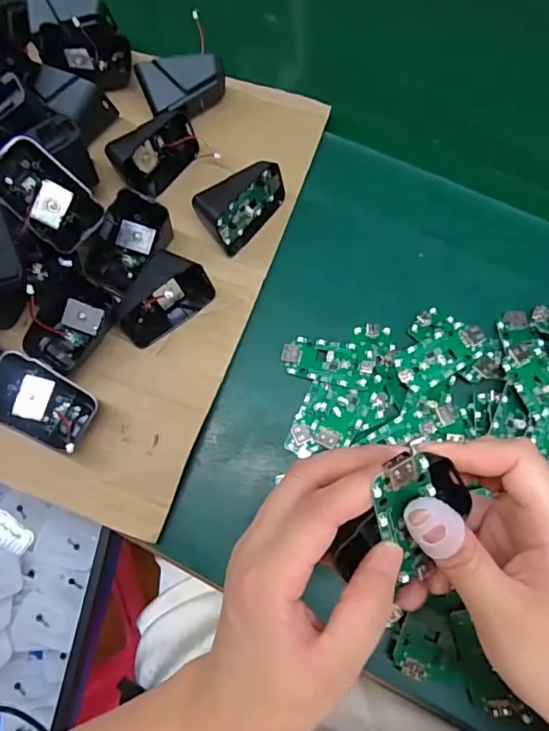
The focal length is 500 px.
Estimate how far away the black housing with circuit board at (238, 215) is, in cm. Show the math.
Edge pixels: (203, 224), (280, 168)
True size ≈ 7.1 cm
Apparent size = √((280 - 203)² + (224 - 168)²) = 95 px
Distance from the camera = focal length · true size / apparent size = 500 · 7.1 / 95 = 37.4 cm
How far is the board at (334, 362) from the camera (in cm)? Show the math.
Edge pixels: (280, 358), (377, 375)
True size ≈ 7.0 cm
Apparent size = √((377 - 280)² + (375 - 358)²) = 98 px
Distance from the camera = focal length · true size / apparent size = 500 · 7.0 / 98 = 35.7 cm
